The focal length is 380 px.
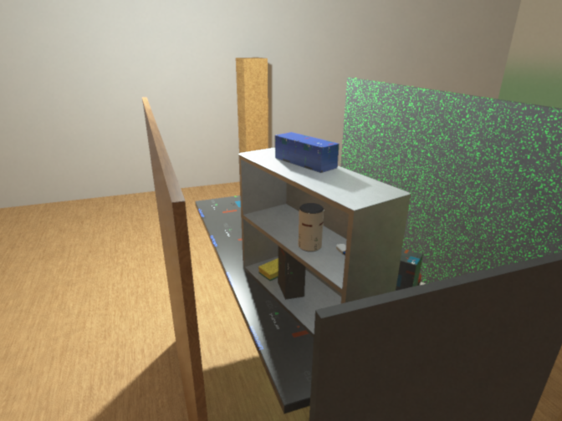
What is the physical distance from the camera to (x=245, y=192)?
123.1 centimetres

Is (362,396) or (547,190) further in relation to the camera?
(547,190)

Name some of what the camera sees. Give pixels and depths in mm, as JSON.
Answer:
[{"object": "can", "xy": [310, 226], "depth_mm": 1001}, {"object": "box", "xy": [290, 275], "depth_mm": 1139}]

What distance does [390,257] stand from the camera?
0.919 metres

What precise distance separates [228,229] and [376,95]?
92.6 centimetres

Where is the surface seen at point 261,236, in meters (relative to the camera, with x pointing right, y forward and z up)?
(-0.070, 1.333, -0.094)

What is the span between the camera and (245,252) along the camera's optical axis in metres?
1.318

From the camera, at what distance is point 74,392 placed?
189.7cm

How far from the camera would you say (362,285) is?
0.896m

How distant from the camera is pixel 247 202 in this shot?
1.248 metres

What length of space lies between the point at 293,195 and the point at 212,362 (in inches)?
50.58

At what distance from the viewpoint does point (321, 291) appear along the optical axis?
3.990 feet

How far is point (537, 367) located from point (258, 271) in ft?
2.607

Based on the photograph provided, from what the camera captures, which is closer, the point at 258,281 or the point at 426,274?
the point at 258,281

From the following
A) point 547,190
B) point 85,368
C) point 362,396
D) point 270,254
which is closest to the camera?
point 362,396

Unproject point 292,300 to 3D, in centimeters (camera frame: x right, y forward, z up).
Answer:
(3.5, 117.0, -28.0)

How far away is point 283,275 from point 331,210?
0.810 feet

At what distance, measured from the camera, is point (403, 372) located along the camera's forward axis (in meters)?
0.672
